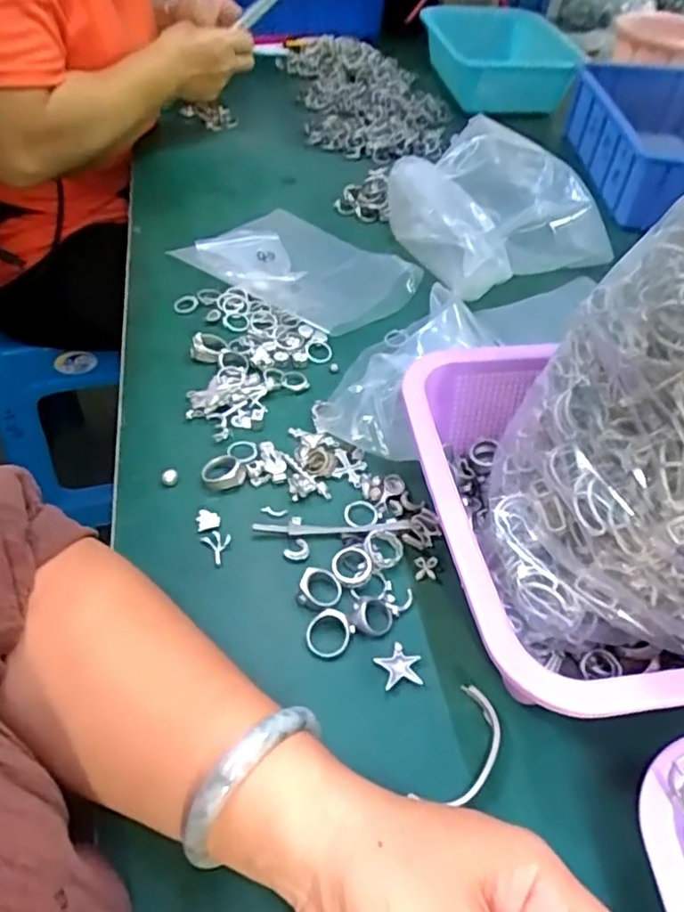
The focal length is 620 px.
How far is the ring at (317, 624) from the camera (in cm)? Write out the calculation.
Edges: (328, 608), (328, 660)
Real size ≈ 2.8 cm
Size in the image = 660 − 608 = 52 px
Depth = focal length × real size / size in the image = 620 × 2.8 / 52 = 33.4 cm
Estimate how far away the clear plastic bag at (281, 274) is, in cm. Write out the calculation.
Edges: (170, 253), (422, 275)
Real size ≈ 23.3 cm
Size in the image = √((422 − 170)² + (275 − 253)²) = 253 px
Depth = focal length × real size / size in the image = 620 × 23.3 / 253 = 57.1 cm
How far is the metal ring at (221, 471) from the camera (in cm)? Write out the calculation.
Edges: (200, 475), (247, 475)
Real size ≈ 3.1 cm
Size in the image = 247 − 200 = 47 px
Depth = focal length × real size / size in the image = 620 × 3.1 / 47 = 40.9 cm
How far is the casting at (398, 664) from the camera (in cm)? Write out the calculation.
Edges: (375, 665), (420, 656)
Real size ≈ 2.4 cm
Size in the image = √((420 − 375)² + (665 − 656)²) = 46 px
Depth = focal length × real size / size in the image = 620 × 2.4 / 46 = 32.3 cm
